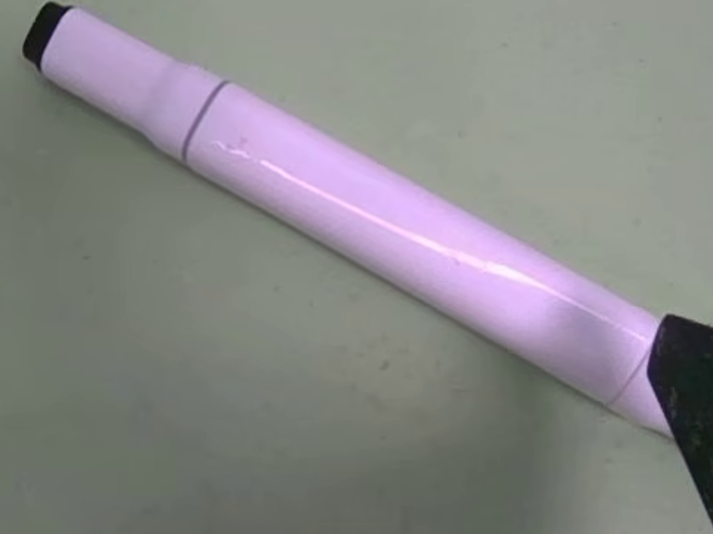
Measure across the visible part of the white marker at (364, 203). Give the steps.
Physical size: about 1.5 cm
Edge pixels: (337, 251), (385, 167)
Size in the image = sqrt((385 - 337)^2 + (251 - 167)^2) = 97 px
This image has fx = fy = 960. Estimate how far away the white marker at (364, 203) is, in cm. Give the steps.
Distance from the camera = focal length * physical size / size in the image = 960 * 1.5 / 97 = 14.8 cm
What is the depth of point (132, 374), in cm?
17.6
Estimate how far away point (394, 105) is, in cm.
16.9
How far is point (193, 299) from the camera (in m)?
0.174
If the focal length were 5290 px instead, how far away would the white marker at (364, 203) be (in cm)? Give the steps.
Distance from the camera = focal length * physical size / size in the image = 5290 * 1.5 / 97 = 81.8 cm
